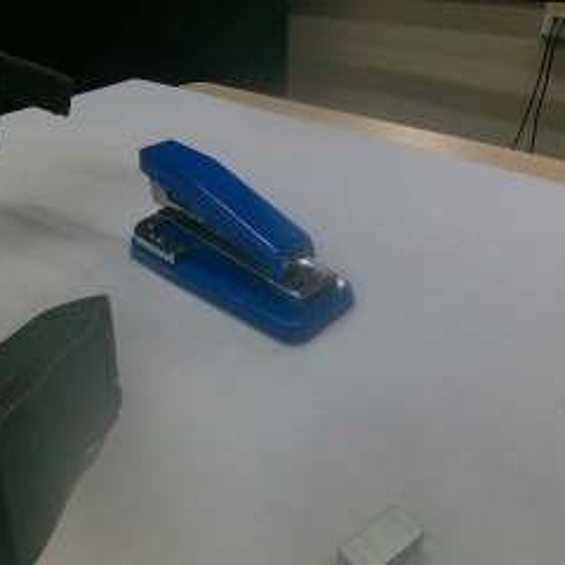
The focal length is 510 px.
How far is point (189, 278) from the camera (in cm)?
26.3
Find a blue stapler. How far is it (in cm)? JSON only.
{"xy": [215, 241], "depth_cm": 26.5}
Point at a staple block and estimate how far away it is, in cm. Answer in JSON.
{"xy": [387, 542], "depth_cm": 15.7}
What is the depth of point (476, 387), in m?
0.211
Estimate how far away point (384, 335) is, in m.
0.239
